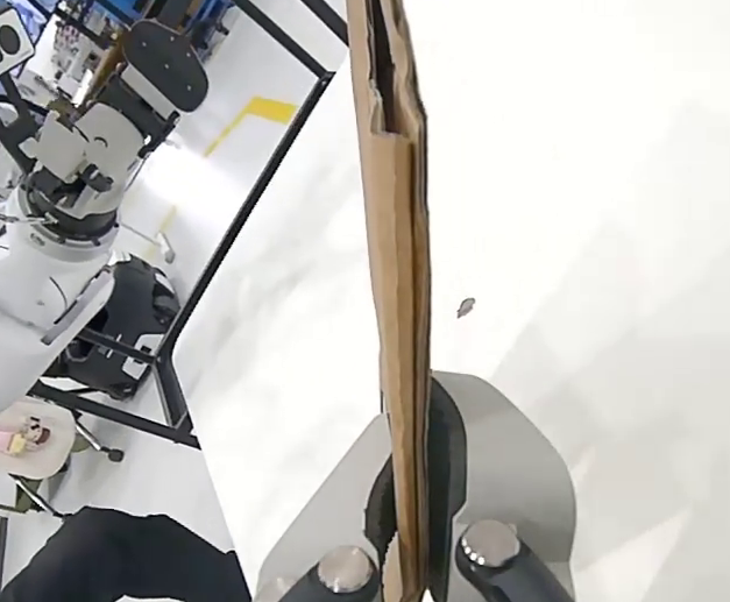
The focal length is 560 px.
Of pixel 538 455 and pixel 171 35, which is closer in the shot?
pixel 538 455

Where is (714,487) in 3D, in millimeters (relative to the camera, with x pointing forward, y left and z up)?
(187, -125, -69)

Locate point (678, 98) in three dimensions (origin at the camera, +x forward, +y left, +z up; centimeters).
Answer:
(28.9, -15.7, 10.3)

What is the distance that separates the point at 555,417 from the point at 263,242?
1.417 feet

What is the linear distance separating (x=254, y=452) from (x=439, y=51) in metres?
0.375

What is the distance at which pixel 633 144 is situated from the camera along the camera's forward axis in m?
0.298

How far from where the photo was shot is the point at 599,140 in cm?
31.9

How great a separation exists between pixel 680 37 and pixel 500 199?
13.2 centimetres

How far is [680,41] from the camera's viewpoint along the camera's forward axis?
0.305 m

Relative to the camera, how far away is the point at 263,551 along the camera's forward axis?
0.372m

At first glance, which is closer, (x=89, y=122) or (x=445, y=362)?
(x=445, y=362)

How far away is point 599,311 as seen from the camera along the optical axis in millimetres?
264

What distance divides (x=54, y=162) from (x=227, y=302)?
245 mm

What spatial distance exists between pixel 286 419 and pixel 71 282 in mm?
216

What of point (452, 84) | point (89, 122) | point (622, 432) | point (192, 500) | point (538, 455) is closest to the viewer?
point (538, 455)

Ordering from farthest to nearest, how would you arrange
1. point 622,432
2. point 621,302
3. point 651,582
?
1. point 621,302
2. point 622,432
3. point 651,582

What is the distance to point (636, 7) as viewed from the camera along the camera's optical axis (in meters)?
0.347

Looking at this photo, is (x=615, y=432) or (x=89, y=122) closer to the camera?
(x=615, y=432)

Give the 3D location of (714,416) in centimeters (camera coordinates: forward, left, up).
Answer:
(19.9, -13.1, -4.5)

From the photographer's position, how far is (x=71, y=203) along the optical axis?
0.443m

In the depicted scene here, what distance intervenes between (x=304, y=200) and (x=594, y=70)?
12.51 inches

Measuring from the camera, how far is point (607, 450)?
0.226 m

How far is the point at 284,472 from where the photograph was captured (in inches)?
15.69
